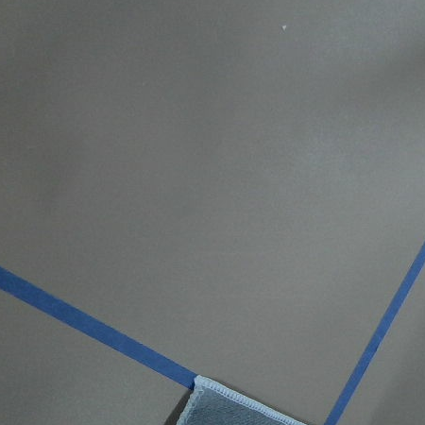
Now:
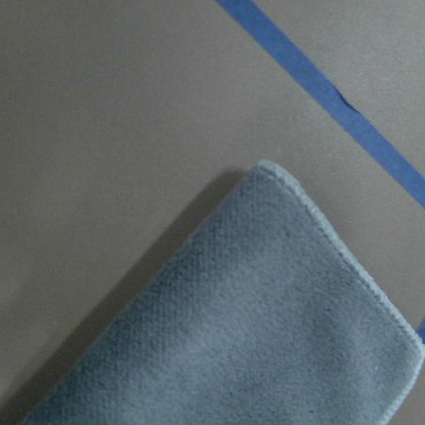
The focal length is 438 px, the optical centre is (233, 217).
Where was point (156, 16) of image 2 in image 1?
[52, 359]
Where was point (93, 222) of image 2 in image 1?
out of view
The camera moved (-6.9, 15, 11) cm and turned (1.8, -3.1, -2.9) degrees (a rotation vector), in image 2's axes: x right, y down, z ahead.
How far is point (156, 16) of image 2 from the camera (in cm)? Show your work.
Same point in image 1: (52, 359)
Lens distortion: small
Corrected for the turn = (52, 359) rotated by (-1.8, 3.1, 2.9) degrees = (70, 362)
Shift in y = 362 - 16 = 346 px
Pixels from centre = 362 - 217 = 145 px
Depth = (focal length × move down - pixels from centre × move ahead) / shift = (438 × 15 - 145 × 11) / 346 = (6570 - 1595) / 346 = 4975 / 346 = 14.4 cm
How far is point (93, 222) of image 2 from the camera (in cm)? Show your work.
Same point in image 1: out of view, so can't triangulate
Estimated depth ≈ 14.3 cm
